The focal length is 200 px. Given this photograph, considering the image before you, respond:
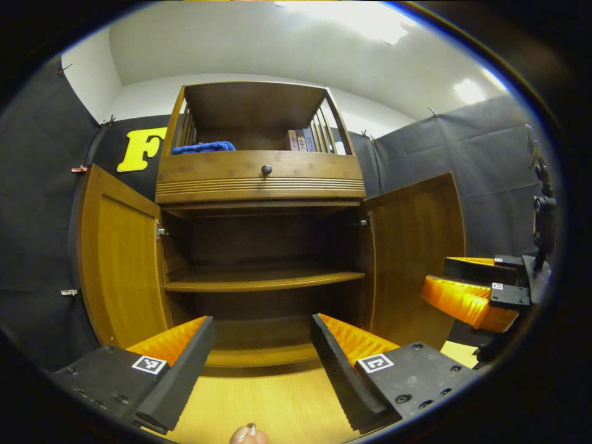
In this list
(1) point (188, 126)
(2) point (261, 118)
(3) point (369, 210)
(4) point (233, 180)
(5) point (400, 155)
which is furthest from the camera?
(5) point (400, 155)

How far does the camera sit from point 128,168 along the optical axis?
0.722 meters

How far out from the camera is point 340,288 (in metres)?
0.681

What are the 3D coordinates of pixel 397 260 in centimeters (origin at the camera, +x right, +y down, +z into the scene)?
(24.0, 9.8, 41.0)

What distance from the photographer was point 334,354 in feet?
0.274

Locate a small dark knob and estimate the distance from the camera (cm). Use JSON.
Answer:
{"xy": [266, 169], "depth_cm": 46.8}

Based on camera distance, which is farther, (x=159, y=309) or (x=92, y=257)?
(x=159, y=309)

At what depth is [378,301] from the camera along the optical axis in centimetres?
45.6

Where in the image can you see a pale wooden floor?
[262, 401]

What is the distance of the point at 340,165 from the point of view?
547 mm

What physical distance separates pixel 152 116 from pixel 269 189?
1110 mm

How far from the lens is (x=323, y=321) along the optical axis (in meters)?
0.130

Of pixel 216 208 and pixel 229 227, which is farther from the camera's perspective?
pixel 229 227

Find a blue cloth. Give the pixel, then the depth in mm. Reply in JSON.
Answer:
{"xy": [203, 147], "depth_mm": 500}

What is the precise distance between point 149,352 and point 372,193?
145.1 centimetres

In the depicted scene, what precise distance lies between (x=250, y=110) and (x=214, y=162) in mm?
527

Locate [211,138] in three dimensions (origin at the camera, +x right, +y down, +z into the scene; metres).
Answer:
(-0.408, -0.487, 0.848)

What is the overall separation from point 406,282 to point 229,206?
46.3 centimetres

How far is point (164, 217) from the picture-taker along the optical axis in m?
0.418

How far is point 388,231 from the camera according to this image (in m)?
0.445
